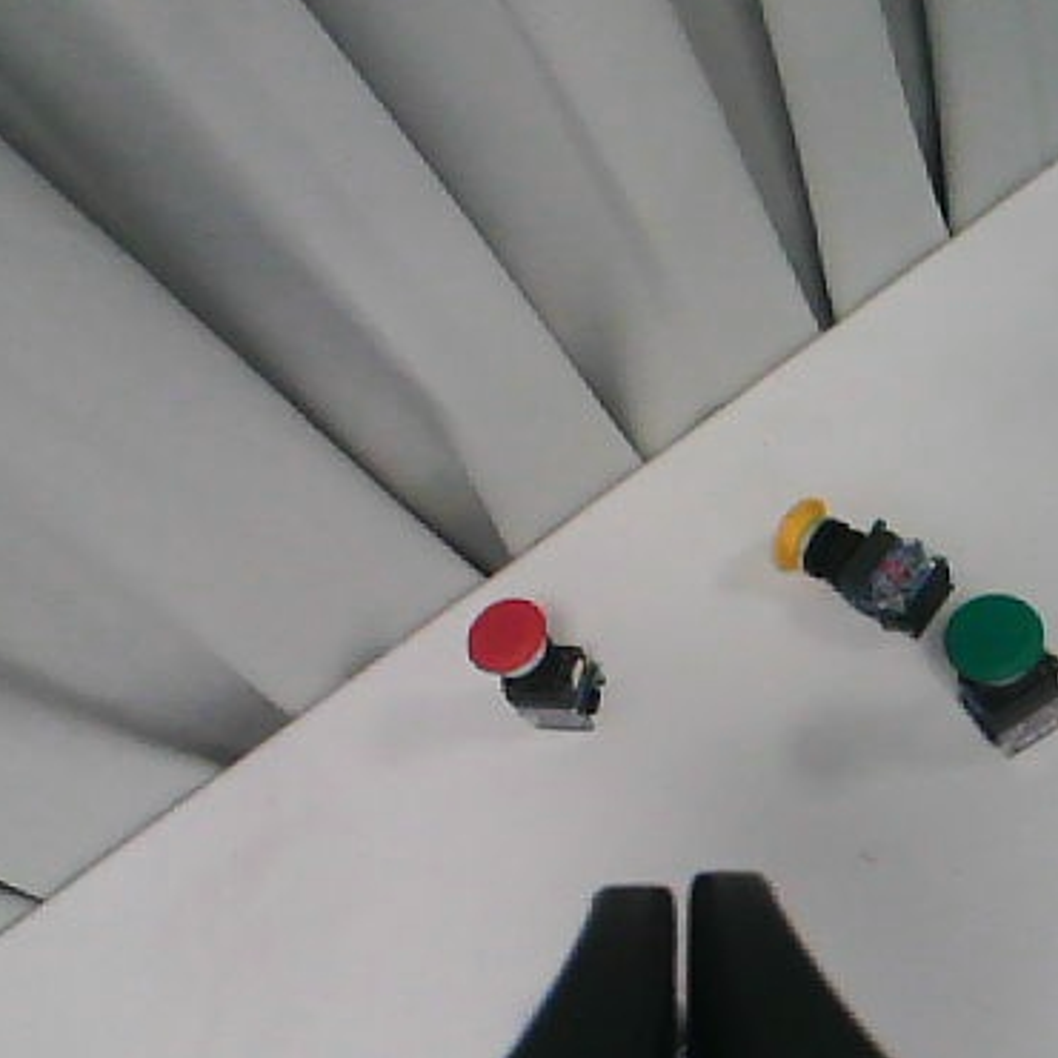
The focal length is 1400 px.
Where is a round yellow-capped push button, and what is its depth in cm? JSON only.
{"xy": [796, 524], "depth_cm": 65.3}
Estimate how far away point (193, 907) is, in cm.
71.5
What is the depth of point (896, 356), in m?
0.724
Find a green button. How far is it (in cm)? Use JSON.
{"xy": [993, 633], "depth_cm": 54.3}
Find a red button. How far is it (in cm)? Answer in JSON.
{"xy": [510, 630], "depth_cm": 62.9}
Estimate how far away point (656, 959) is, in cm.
10.4
